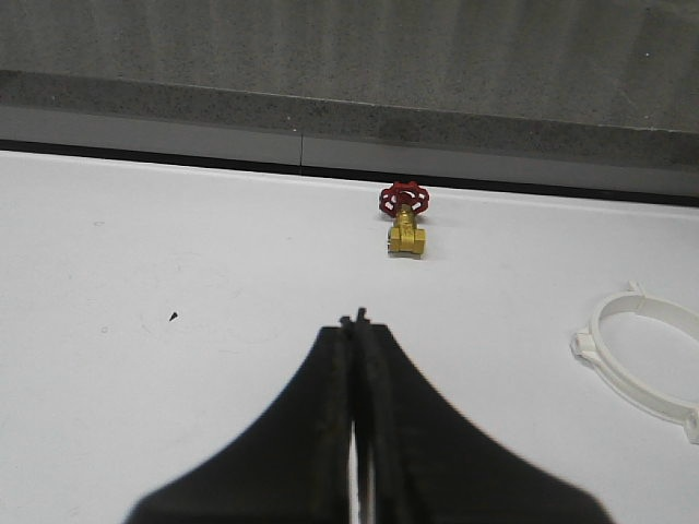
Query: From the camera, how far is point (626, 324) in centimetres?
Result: It's roughly 47.1 cm from the lens.
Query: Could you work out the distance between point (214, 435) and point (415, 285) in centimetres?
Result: 21.9 cm
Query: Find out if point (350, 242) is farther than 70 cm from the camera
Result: No.
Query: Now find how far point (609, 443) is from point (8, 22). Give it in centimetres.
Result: Best guess: 69.5 cm.
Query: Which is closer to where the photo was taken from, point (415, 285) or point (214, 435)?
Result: Point (214, 435) is closer to the camera.
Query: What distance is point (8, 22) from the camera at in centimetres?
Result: The depth is 57.9 cm.
